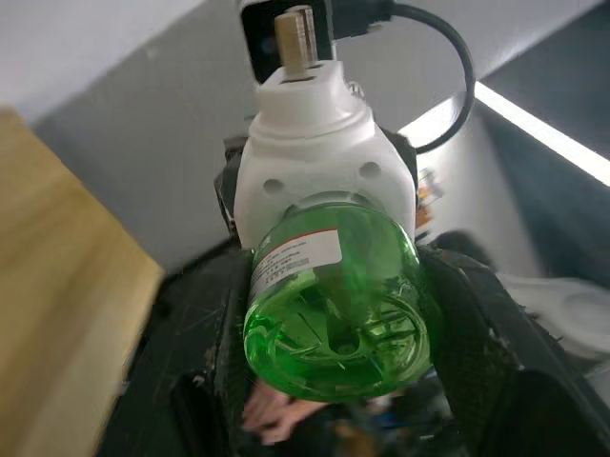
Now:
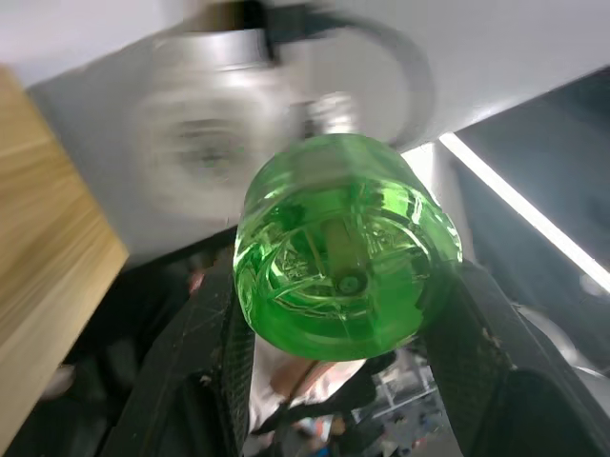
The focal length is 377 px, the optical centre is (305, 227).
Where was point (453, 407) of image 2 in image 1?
on the gripper
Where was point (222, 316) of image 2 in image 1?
on the gripper
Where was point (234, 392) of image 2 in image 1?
on the gripper
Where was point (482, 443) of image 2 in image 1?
on the gripper
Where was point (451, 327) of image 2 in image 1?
on the gripper
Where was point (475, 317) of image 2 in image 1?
on the gripper
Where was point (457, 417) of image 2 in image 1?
on the gripper
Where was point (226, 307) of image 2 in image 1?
on the gripper
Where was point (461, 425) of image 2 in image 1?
on the gripper
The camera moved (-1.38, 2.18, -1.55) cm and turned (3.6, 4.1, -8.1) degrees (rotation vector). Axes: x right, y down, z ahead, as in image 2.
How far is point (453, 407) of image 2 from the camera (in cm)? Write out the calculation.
Match in image 1: it moves with the camera, so can't triangulate
Estimated depth: about 7.1 cm
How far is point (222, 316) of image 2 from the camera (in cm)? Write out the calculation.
Match in image 1: it moves with the camera, so can't triangulate
Estimated depth: about 6.5 cm
